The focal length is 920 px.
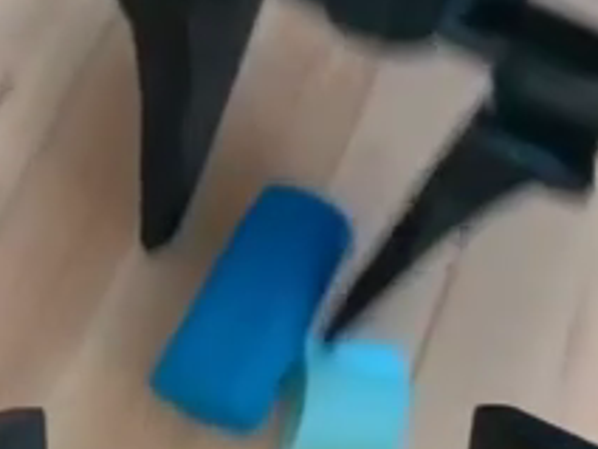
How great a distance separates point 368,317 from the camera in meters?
0.267

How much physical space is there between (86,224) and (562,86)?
0.122 metres

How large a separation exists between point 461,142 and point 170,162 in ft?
0.242

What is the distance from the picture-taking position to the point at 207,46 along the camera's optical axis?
0.229 meters

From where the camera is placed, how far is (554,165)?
19.8 centimetres

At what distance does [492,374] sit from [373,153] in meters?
0.075

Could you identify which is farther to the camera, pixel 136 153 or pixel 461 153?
pixel 136 153

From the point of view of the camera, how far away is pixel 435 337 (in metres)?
0.274

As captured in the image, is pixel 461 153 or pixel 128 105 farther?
pixel 128 105

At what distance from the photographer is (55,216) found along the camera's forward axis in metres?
0.239

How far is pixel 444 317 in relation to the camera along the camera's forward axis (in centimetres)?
27.7

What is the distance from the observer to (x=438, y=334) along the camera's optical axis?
0.900ft

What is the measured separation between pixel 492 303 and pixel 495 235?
0.022 m

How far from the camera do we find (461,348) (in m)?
0.276

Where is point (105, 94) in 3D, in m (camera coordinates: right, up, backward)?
(-0.055, 0.037, -0.257)

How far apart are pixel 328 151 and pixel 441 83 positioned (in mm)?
50

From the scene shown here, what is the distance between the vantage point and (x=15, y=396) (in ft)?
0.719

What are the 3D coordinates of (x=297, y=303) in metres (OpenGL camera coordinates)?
(-0.001, -0.020, -0.232)

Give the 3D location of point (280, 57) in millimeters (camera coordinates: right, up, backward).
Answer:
(-7, 50, -285)

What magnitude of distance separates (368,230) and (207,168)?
52mm
